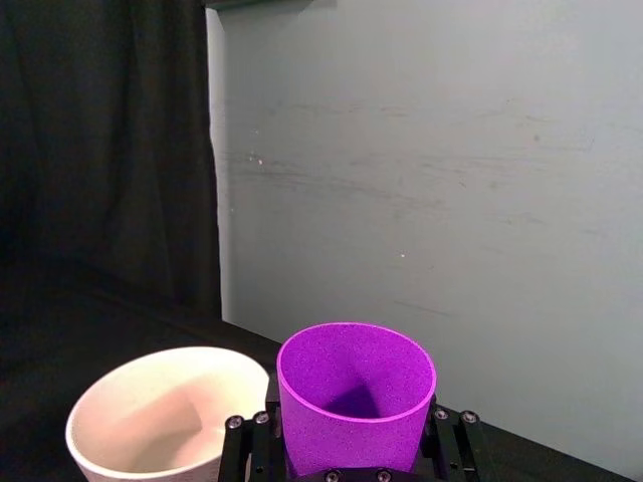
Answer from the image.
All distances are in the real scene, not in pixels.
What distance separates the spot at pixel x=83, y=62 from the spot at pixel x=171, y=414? 68.5 centimetres
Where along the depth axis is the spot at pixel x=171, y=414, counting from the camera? 33.1 centimetres
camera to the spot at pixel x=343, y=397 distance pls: 16.0 centimetres
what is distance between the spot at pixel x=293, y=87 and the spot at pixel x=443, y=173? 32.5 centimetres
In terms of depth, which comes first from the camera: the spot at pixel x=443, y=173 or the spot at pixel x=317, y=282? the spot at pixel x=443, y=173
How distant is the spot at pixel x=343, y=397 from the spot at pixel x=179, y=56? 79.9 centimetres
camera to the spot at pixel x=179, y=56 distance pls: 77.2 centimetres
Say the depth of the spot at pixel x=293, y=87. 74.3 centimetres
